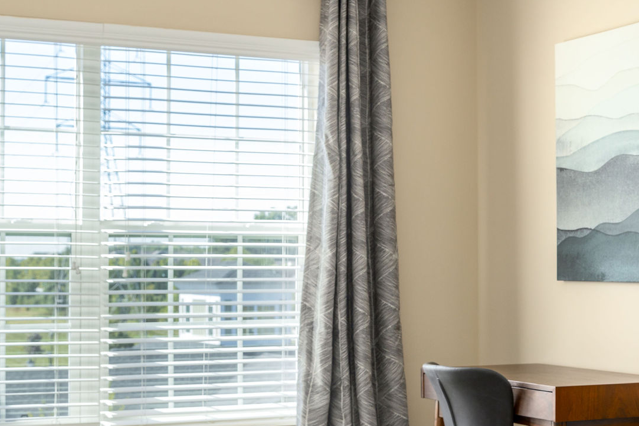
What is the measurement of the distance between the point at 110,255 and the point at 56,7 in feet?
3.20

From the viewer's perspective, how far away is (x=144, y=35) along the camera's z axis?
418cm

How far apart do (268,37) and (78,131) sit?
0.88 metres

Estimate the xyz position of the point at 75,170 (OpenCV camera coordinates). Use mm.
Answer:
(-946, -160, 4067)

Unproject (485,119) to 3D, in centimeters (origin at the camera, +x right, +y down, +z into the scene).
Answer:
(76, -43, 460)

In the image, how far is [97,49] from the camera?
13.5 ft

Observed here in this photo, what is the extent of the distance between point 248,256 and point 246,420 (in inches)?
27.1

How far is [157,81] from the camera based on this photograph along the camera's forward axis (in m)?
4.21

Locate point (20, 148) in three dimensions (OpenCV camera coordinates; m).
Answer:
(-1.13, -0.24, 3.99)

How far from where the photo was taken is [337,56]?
169 inches

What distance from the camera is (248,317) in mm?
4270

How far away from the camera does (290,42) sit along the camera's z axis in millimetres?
4372

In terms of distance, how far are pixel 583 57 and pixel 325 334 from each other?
59.6 inches

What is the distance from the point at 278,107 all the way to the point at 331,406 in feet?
4.22

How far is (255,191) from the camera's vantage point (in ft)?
14.2

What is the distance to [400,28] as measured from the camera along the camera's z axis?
14.9 ft

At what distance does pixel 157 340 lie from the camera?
162 inches

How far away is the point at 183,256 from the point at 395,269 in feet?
2.90
